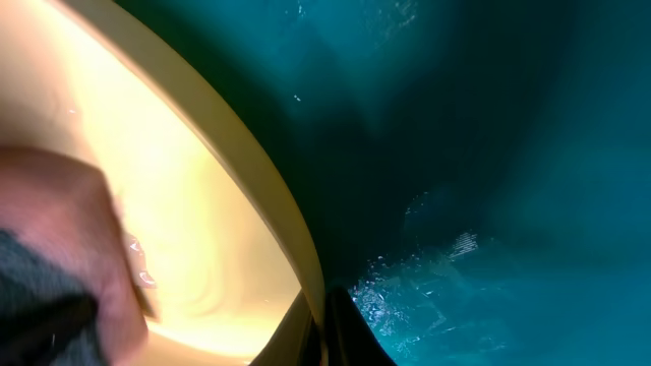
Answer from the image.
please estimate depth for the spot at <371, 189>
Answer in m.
0.079
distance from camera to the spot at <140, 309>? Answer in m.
0.145
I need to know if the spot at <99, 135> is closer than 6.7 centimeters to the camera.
No.
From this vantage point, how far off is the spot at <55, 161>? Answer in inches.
4.1
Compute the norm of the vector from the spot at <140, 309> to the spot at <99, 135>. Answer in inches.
3.5
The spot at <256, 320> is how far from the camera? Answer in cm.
12.4
